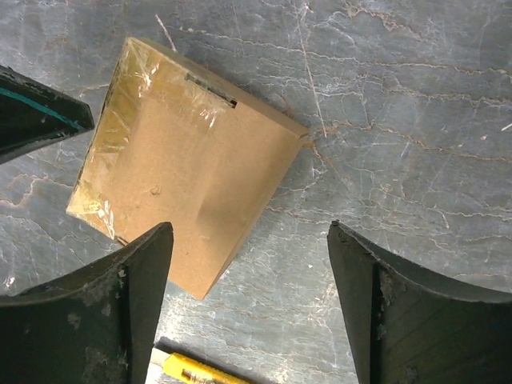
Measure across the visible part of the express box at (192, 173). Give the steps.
Real span ≈ 10.4 cm
Opposite edges: (101, 113), (257, 217)
Apparent span = √((257 − 101)² + (217 − 113)²) = 187 px
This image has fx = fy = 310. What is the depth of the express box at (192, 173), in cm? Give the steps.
Distance = focal length × real span ÷ apparent span = 310 × 10.4 ÷ 187 = 17.2 cm
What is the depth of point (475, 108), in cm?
18.0
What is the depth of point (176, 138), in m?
0.164
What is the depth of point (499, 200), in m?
0.186
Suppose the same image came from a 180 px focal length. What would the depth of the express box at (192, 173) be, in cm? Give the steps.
Distance = focal length × real span ÷ apparent span = 180 × 10.4 ÷ 187 = 10.0 cm
